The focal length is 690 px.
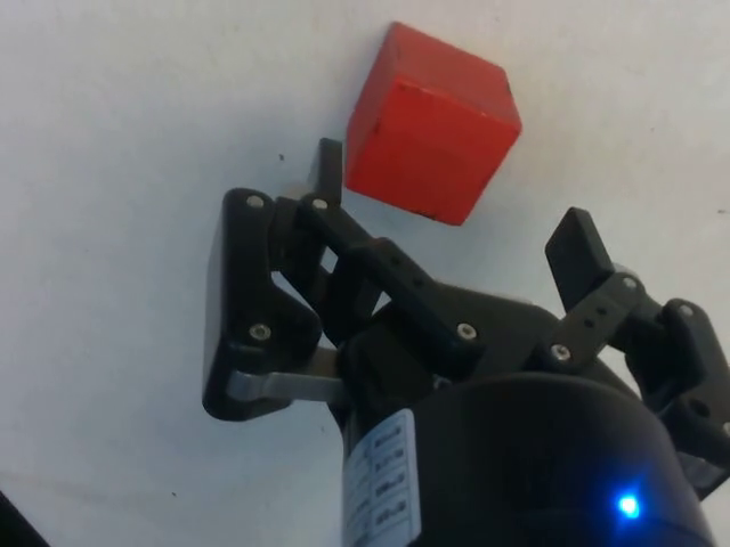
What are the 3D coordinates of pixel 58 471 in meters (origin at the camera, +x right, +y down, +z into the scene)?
(-0.209, 0.126, 0.474)

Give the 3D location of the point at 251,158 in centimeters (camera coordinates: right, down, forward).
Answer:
(-5.1, -5.6, 30.9)

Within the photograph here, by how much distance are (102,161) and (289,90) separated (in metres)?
0.093

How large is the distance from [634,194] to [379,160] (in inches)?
5.26

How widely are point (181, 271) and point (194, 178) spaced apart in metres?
0.058

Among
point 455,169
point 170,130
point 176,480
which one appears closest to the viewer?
point 455,169

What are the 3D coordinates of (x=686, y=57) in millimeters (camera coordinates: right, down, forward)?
(125, -89, 274)

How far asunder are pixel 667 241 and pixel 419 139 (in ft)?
0.512

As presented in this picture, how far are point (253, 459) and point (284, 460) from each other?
0.067 ft

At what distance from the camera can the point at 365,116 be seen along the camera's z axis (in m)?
0.262

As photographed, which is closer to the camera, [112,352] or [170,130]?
[170,130]

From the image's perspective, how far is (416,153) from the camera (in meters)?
0.247

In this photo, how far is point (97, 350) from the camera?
15.53 inches

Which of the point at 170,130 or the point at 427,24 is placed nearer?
the point at 427,24

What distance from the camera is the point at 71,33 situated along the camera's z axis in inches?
10.82

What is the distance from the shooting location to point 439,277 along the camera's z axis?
351 mm

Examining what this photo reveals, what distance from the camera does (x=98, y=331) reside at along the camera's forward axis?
0.384 m

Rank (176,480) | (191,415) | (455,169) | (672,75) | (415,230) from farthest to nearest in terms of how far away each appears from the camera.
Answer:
1. (176,480)
2. (191,415)
3. (415,230)
4. (672,75)
5. (455,169)

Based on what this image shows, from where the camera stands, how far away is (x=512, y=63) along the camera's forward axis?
277 millimetres

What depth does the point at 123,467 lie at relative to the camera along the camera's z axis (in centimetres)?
47.0

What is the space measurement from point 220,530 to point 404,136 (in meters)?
0.383

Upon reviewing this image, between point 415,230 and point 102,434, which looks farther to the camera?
point 102,434

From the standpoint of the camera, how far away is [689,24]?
266mm
